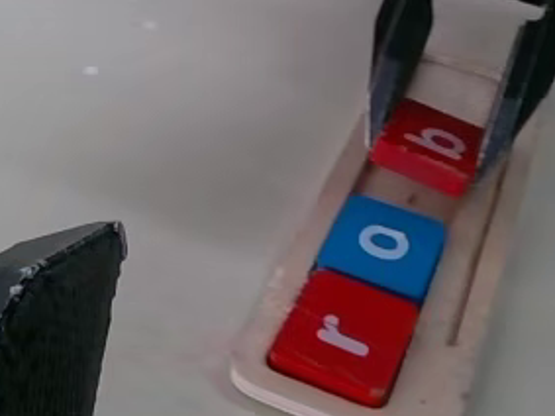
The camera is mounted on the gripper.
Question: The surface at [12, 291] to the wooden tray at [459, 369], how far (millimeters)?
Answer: 149 millimeters

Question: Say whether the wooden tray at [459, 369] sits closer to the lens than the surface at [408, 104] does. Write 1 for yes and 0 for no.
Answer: 1

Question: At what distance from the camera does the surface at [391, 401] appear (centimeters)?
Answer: 19.1 centimeters

